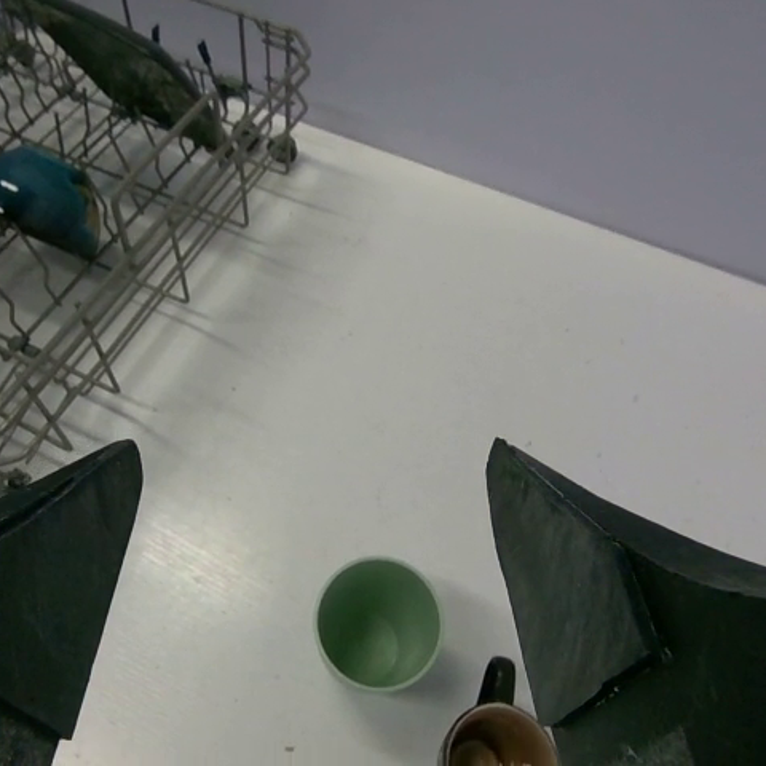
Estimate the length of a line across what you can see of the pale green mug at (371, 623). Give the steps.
Physical span ≈ 7.8 cm
Edges: (316, 623), (441, 623)
Apparent span = 441 − 316 = 125 px
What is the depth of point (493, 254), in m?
0.672
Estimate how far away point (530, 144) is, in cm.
66.2
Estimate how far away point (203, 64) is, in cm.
70.6
